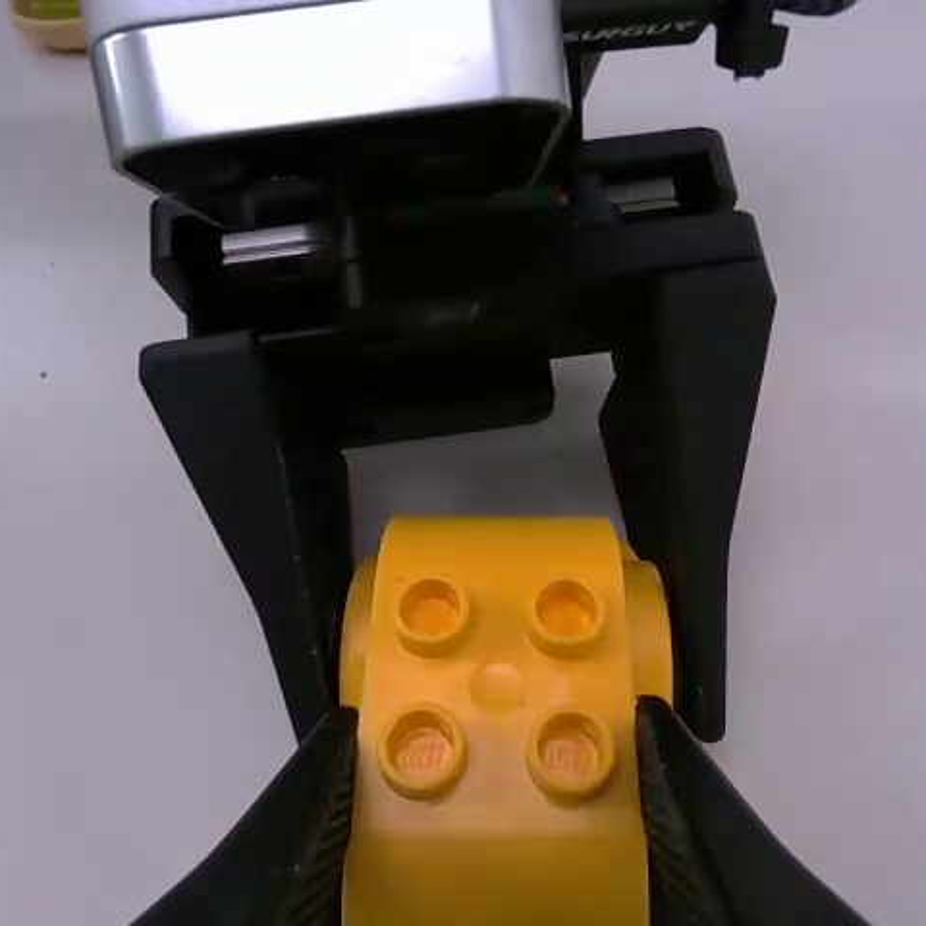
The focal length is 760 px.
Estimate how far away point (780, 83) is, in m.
0.292
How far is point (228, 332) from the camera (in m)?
0.117
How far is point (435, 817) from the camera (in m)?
0.083
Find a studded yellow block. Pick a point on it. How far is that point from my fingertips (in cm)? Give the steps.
Where the fingertips would meet: pixel (493, 749), depth ≈ 9.5 cm
Studded yellow block: pixel (506, 641), depth ≈ 9.2 cm
Ahead = object depth - fingertip depth = 9.2 - 9.5 = -0.3 cm
Right of the fingertips ≈ 0.2 cm
Down from the fingertips ≈ -1.4 cm
Distance = √(ahead² + right² + down²) = √((-0.3)² + 0.2² + (-1.4)²) = 1.4 cm
